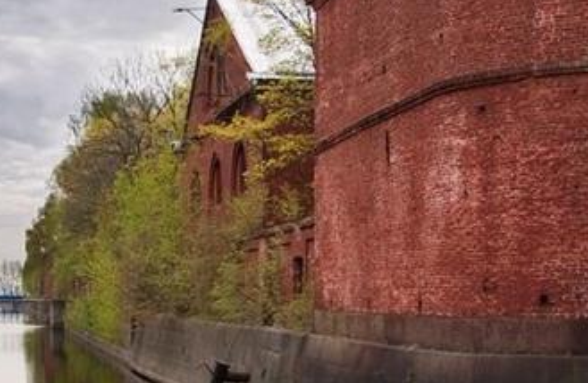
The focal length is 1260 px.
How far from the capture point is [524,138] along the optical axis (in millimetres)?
17258

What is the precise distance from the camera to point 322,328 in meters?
25.1

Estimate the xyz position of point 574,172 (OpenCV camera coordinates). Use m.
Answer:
(3.68, -0.24, 16.82)

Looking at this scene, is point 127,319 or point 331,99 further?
point 127,319

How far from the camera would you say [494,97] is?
1770 cm

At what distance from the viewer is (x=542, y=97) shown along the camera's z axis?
17.2m

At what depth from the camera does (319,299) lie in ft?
85.1

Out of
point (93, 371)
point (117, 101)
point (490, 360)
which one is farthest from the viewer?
point (117, 101)

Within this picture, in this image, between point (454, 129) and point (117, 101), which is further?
point (117, 101)

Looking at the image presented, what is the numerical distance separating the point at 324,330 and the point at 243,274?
445 inches

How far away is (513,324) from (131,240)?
111 ft

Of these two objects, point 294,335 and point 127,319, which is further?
point 127,319

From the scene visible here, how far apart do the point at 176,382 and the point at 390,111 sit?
21398 mm

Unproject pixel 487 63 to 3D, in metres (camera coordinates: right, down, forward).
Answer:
(2.67, -1.77, 17.78)

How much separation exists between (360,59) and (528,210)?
22.7ft

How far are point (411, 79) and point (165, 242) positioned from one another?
2834cm

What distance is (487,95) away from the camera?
17.8 m

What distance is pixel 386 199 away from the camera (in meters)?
21.3

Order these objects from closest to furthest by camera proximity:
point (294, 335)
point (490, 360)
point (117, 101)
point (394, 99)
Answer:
point (490, 360), point (394, 99), point (294, 335), point (117, 101)

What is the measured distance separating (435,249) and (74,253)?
194 ft

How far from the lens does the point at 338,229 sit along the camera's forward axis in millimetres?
24458

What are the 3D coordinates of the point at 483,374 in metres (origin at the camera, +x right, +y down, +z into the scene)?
(2.48, 2.40, 16.55)

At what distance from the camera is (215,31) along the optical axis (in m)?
47.0
